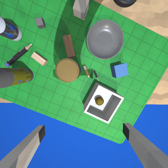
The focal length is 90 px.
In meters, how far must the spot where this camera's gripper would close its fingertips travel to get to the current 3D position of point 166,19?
0.429

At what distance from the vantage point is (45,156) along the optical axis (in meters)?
1.200

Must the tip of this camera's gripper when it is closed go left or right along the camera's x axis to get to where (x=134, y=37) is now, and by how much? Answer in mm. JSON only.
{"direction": "right", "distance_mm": 175}

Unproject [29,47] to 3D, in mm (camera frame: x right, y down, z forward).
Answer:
(-185, -124, 298)

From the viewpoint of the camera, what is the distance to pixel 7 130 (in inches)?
44.36

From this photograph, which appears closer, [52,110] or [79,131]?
[52,110]

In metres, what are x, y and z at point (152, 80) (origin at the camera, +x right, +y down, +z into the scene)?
(0.257, -0.012, 0.331)

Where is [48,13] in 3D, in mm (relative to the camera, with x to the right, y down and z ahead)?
(-117, -231, 290)

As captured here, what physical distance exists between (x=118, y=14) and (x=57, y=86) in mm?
322

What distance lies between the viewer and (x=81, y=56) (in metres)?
0.314

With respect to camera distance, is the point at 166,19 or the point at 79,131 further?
the point at 79,131

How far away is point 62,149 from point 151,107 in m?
1.260

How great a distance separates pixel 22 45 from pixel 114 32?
31.3 centimetres

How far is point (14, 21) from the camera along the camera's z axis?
29.3 centimetres

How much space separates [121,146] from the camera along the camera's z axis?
1183 mm

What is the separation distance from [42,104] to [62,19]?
12.16 inches

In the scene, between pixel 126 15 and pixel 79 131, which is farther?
pixel 79 131

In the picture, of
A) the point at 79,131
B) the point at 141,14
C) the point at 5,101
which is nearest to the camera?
the point at 141,14

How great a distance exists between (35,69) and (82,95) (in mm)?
195

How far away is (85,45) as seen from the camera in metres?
0.308

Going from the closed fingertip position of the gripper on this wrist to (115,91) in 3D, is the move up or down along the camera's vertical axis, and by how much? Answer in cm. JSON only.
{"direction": "up", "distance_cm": 3.0}

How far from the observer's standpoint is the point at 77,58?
31.5 centimetres

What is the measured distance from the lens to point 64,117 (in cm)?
35.3

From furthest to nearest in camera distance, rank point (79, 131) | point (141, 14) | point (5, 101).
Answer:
1. point (79, 131)
2. point (5, 101)
3. point (141, 14)

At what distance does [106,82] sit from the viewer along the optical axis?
13.03 inches

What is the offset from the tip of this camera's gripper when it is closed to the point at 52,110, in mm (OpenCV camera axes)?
(-126, 44, 231)

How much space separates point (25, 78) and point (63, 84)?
0.400ft
